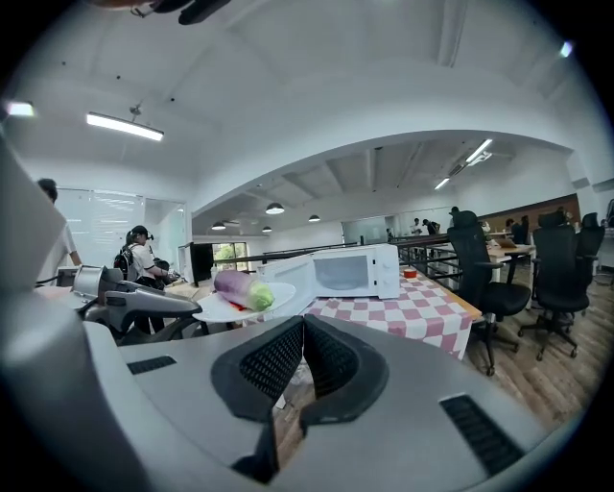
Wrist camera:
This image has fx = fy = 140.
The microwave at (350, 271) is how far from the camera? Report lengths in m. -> 0.726 m
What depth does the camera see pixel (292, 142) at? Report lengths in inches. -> 69.8 in
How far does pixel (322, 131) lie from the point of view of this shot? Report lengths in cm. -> 158.7 cm
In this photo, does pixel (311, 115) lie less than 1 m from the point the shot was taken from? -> no
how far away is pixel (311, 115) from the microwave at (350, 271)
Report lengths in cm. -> 216.7 cm
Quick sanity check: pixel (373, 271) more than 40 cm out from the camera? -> yes
